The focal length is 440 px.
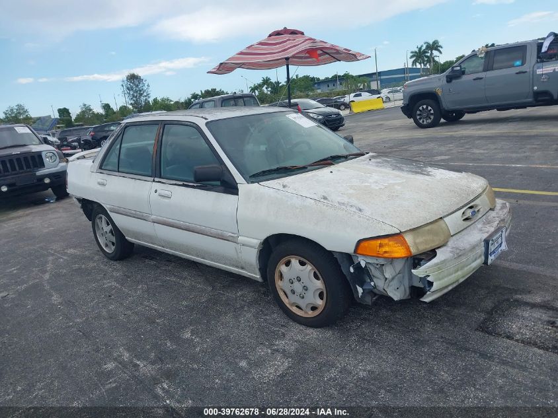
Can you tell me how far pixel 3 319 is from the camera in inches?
157

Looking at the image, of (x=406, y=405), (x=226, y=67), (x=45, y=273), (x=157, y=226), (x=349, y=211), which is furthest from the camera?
(x=226, y=67)

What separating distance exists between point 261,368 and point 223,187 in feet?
4.65

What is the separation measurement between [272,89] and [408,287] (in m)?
65.2

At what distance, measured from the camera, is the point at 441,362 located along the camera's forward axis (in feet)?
8.78

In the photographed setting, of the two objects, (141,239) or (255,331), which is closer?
(255,331)

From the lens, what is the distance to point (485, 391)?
2386 millimetres

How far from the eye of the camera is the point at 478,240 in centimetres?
295

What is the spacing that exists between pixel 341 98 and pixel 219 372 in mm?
42016

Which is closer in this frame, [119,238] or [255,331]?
[255,331]

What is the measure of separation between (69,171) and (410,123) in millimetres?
12822

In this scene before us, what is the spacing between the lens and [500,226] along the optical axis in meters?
3.19

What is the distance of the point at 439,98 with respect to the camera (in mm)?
12723

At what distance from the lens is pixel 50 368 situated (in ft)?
10.2

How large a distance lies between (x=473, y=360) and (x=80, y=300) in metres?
3.39

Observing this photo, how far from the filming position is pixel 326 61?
9.65m

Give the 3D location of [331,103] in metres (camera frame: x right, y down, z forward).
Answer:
(4.49, -9.03, 37.97)

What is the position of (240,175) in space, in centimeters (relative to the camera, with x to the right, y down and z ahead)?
(-30, -26, 346)

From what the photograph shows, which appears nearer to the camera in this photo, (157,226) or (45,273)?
(157,226)

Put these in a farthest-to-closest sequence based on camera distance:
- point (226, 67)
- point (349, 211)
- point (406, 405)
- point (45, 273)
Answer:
point (226, 67)
point (45, 273)
point (349, 211)
point (406, 405)

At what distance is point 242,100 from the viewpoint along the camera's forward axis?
12657 mm

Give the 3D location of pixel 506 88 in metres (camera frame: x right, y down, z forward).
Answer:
(5.86, -3.10, 11.44)

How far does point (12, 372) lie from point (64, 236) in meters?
3.74
